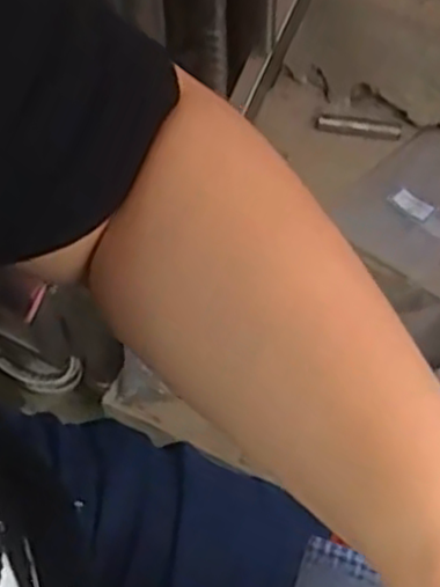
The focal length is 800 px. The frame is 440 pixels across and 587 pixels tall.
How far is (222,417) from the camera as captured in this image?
0.296 metres

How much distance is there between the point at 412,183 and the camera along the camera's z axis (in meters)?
1.192

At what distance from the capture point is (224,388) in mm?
292

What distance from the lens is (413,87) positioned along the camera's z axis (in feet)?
3.727

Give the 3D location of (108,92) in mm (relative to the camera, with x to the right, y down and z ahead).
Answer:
(-38, -69, 288)

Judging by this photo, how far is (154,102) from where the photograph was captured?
306 mm

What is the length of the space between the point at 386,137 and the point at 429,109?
7.6 centimetres

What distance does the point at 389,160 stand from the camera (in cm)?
119.0

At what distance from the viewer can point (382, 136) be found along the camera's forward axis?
118.6 centimetres

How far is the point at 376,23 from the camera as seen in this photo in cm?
111.9

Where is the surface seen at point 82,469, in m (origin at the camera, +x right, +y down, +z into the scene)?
(-0.077, 0.101, 0.469)

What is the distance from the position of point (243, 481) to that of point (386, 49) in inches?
31.59

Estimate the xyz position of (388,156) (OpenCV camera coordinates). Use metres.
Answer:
(0.253, -0.203, 1.188)

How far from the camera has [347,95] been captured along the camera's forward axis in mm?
1219

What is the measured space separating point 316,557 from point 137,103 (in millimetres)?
180
